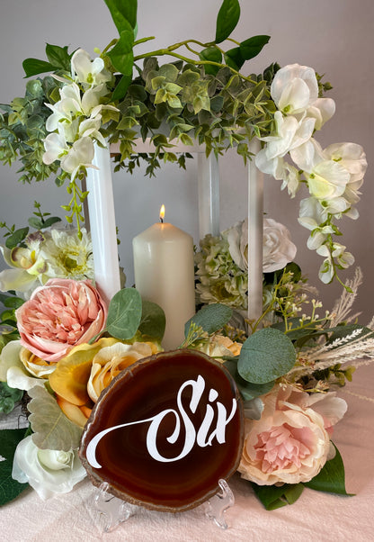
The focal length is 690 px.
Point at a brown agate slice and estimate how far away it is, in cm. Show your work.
Location: (158, 434)
Edges: (95, 484), (228, 374)
Size in the image = √((228 - 95)² + (484 - 374)²) = 173 px
Actual size ≈ 13.8 cm
Depth = focal length × actual size / size in the image = 690 × 13.8 / 173 = 55.0 cm
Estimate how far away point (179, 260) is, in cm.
66.4
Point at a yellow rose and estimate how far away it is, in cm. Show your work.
Location: (93, 373)
Edges: (57, 401), (151, 342)
Size in the image = √((151 - 57)² + (401 - 342)²) = 111 px
Actual size ≈ 9.2 cm
Depth = focal length × actual size / size in the image = 690 × 9.2 / 111 = 57.2 cm
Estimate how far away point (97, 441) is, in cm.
53.3
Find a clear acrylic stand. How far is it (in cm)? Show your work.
Location: (125, 510)
Edges: (94, 510), (233, 504)
Size in the image = √((233 - 94)² + (510 - 504)²) = 139 px
Actual size ≈ 11.1 cm
Depth = focal length × actual size / size in the image = 690 × 11.1 / 139 = 55.1 cm
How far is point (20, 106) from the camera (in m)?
0.580
